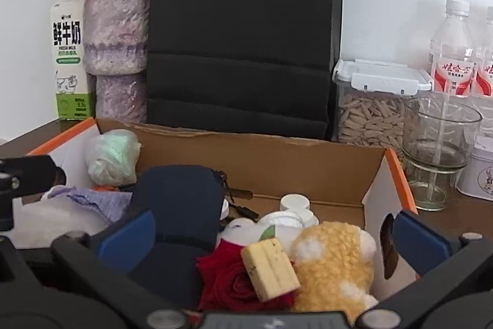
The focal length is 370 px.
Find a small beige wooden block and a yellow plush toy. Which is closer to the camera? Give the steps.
Small beige wooden block: at (267, 262), depth ~ 18.6 cm
Yellow plush toy: at (332, 255), depth ~ 21.6 cm
Depths: 18.6 < 21.6
Closer: small beige wooden block
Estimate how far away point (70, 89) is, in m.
0.57
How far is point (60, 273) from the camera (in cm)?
7.3
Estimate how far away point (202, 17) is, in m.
0.46
